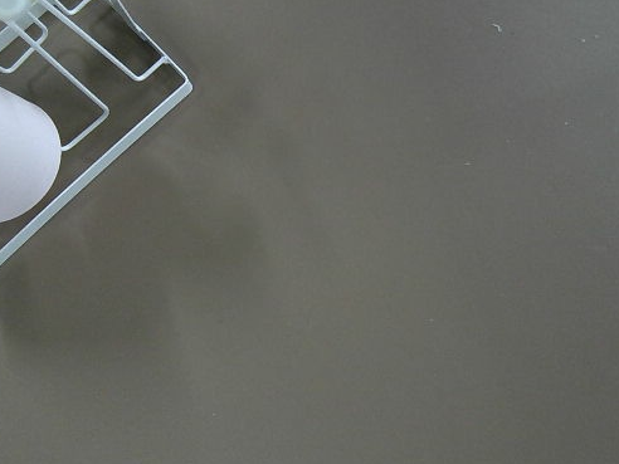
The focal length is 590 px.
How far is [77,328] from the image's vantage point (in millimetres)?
399

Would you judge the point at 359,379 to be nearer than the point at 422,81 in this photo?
Yes

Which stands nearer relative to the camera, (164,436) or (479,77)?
(164,436)

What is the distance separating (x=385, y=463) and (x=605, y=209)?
8.71 inches

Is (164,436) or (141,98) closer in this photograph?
(164,436)

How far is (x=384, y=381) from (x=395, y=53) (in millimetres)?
230

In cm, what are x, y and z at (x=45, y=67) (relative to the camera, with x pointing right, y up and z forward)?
(-19.8, 12.4, 43.4)

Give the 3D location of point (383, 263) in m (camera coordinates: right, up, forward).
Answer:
(0.049, -0.021, 0.395)

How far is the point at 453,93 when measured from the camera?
41.4cm

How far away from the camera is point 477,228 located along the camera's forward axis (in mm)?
396

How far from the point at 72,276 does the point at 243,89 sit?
0.585 ft

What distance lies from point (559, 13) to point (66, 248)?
0.391 meters

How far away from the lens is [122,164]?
16.46 inches

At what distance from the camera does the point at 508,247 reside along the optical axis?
39.3cm

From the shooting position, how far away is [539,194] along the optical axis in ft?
1.305

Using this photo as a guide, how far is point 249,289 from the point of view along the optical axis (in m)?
0.397

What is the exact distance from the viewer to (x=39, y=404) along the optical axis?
15.41 inches

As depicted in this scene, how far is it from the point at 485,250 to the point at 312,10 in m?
0.215

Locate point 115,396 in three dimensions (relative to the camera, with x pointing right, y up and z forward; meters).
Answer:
(-0.128, -0.109, 0.390)

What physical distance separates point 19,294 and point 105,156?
11.2cm

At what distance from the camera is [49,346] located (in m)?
0.398
